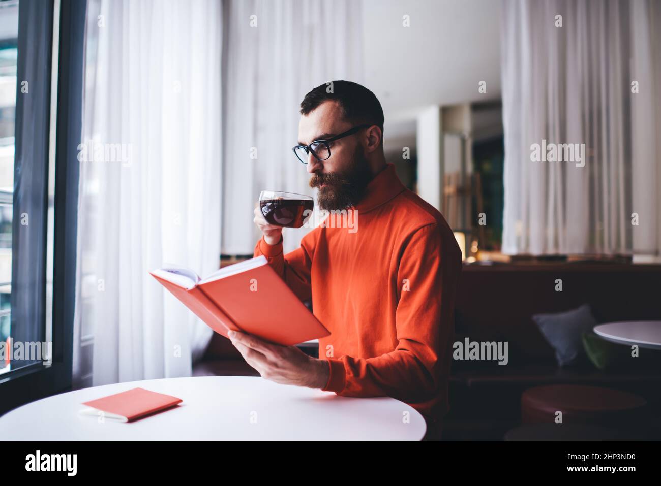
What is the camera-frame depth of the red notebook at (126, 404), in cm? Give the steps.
Edge pixels: (83, 404), (182, 400)
True size parallel to the image plane ≈ 19.6 cm
Size in pixels = √((182 - 83)² + (404 - 400)²) = 99 px
Focal length ≈ 500 px
Depth = focal length · true size / size in pixels = 500 · 19.6 / 99 = 99.0 cm
